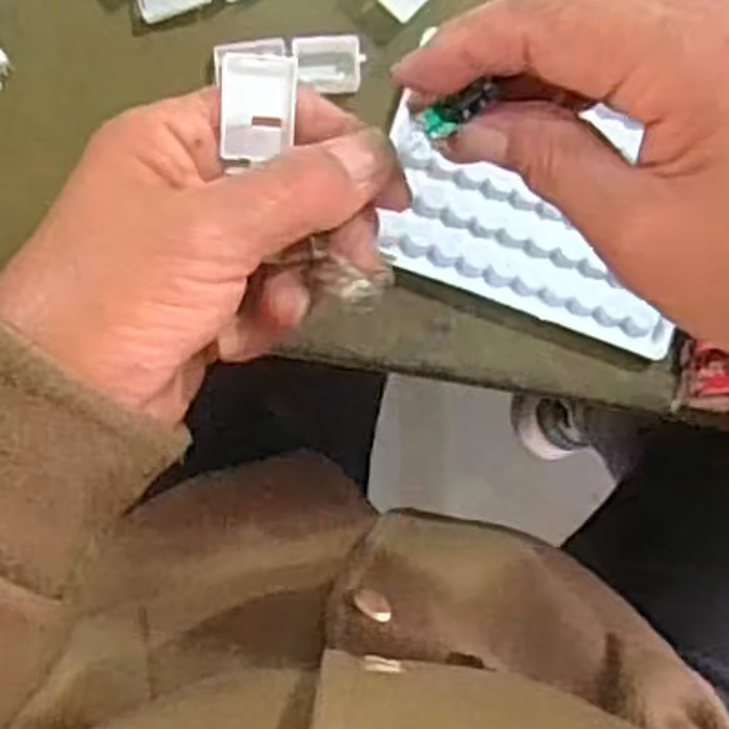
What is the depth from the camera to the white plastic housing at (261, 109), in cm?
27.3
